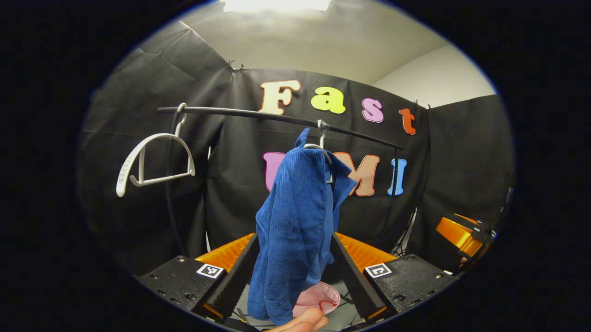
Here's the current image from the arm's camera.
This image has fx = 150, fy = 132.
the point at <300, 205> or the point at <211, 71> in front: the point at <300, 205>
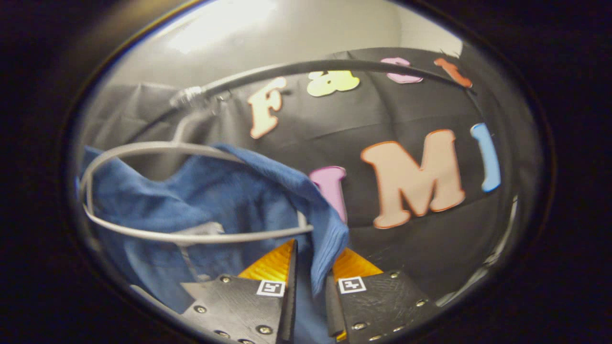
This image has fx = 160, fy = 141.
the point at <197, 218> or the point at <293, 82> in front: the point at <197, 218>
